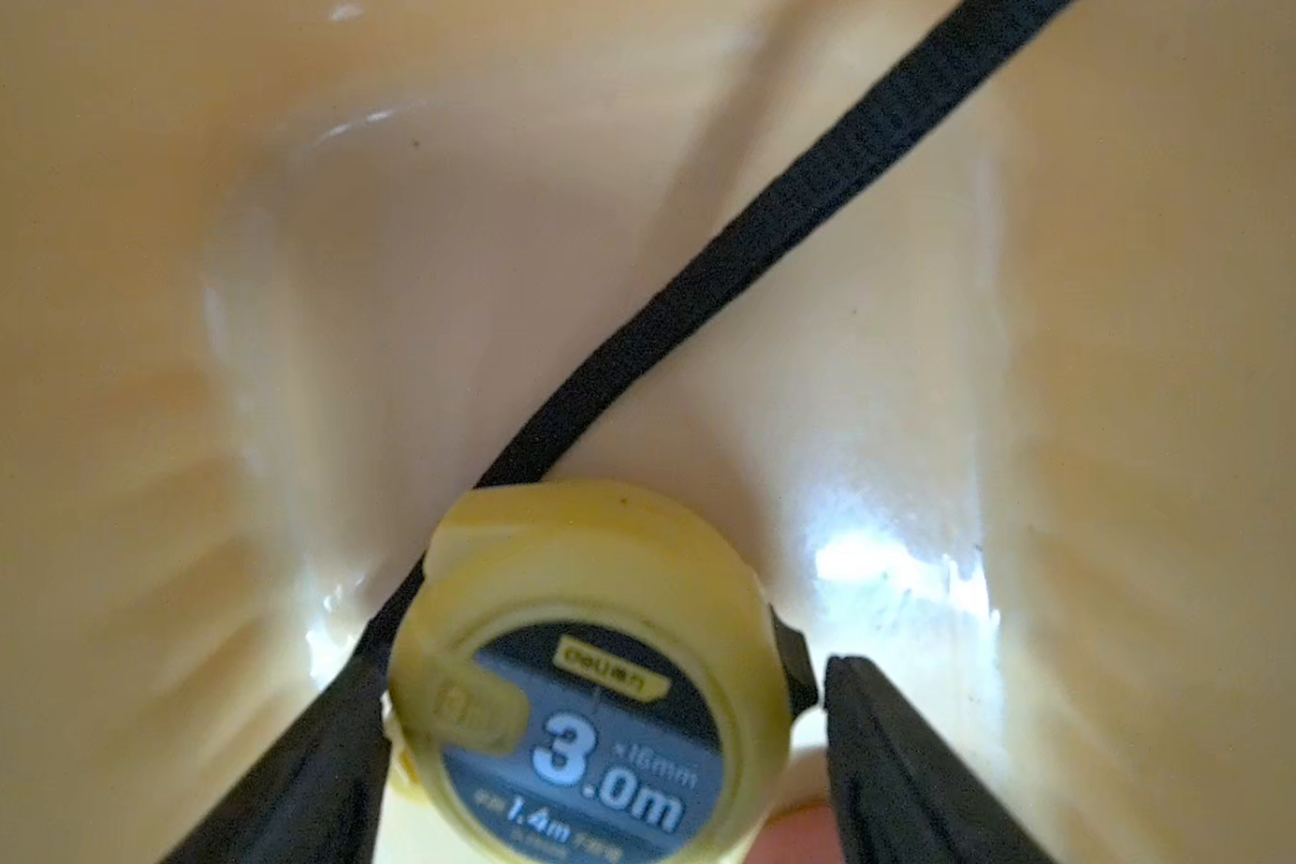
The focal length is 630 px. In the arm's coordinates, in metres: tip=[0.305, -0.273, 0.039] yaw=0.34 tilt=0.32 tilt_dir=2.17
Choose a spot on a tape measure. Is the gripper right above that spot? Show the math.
Tape measure: at (594, 706)
Where the gripper would land: (597, 700)
Error right in the image ≈ 0.000 m
Error up in the image ≈ 0.004 m
Image right, in the arm's axes = (cos(yaw), sin(yaw)) = (cos(0.34), sin(0.34)) = (0.943, 0.333)
Image up, in the arm's axes = (-sin(yaw), cos(yaw)) = (-0.333, 0.943)
Move = error right · image right + error up · image up = 0.000 · (0.943, 0.333) + 0.004 · (-0.333, 0.943) = (-0.001, 0.004) m
Goal = tip + move = (0.305, -0.273) + (-0.001, 0.004) = (0.304, -0.269) m
Length of the move = √((-0.001)² + 0.004²) = 0.004 m
Lined up (within 0.02 m)? 0.004 < 0.02, so yes
